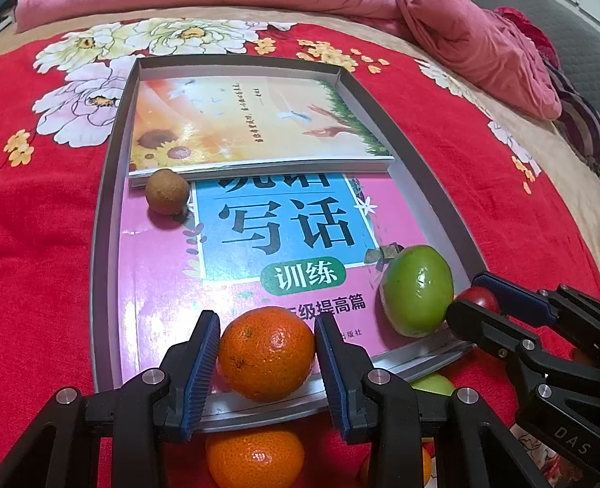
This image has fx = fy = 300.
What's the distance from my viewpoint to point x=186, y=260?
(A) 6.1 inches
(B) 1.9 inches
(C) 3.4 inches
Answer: A
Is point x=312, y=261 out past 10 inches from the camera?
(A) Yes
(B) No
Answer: B
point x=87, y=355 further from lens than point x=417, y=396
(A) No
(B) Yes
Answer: B
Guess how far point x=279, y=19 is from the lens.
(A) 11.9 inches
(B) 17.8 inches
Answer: B
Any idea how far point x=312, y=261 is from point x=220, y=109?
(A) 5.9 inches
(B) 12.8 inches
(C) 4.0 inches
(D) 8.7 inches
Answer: A
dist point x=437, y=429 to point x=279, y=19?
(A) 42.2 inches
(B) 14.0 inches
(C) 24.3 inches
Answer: C
